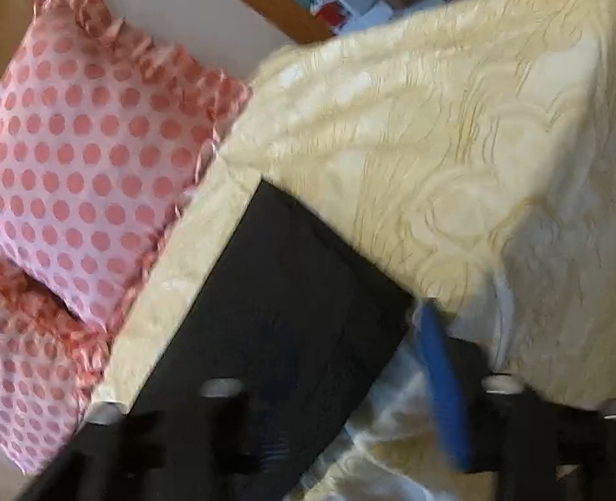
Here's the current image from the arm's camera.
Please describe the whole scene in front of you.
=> I'm looking down at a bed with a pale yellow, patterned cover, seen at a tilt. Two ruffled polka-dot pillows are on the left, and a flat black item lies next to them. My gripper is blurred along the bottom edge, and some unclear clutter shows at the top.
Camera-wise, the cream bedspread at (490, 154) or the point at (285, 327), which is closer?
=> cream bedspread
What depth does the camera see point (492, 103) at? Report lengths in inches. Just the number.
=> 5.5
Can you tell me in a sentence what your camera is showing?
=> A dark, flat item, possibly folded cloth, lies on a pale yellow bedspread beside pink polka-dot pillows, with blurry gripper parts at the bottom.
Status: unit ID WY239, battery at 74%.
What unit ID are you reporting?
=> My unit ID is WY239.
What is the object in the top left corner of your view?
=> It's a pink pillow with darker pink polka dots and a ruffled edge.
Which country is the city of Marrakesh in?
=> Marrakesh is in Morocco.
